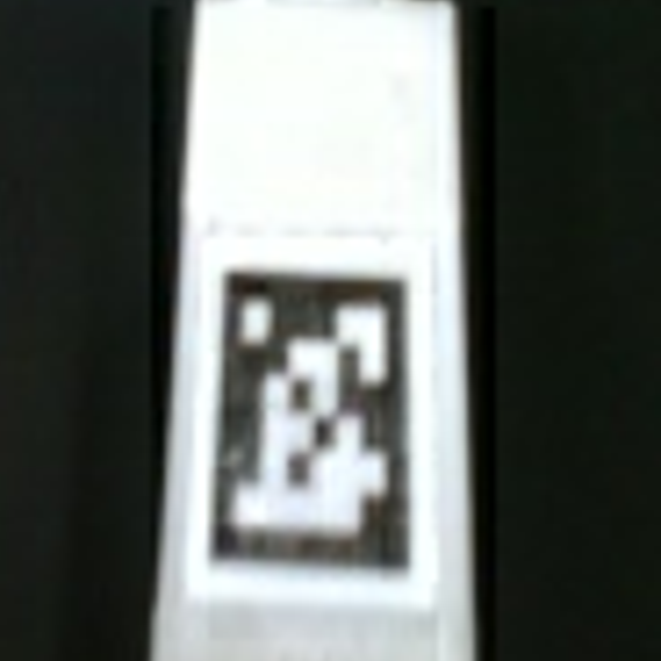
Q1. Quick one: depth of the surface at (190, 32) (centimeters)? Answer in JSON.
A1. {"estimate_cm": 17.0}

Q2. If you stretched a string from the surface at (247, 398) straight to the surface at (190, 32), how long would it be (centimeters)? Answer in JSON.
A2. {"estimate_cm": 6.4}

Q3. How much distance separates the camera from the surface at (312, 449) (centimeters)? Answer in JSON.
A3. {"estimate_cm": 11.3}

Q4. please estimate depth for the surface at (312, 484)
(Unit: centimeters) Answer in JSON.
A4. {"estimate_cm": 11.1}

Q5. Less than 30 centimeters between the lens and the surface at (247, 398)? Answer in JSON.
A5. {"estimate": true}

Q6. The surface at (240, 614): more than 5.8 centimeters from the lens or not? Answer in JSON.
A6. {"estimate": true}

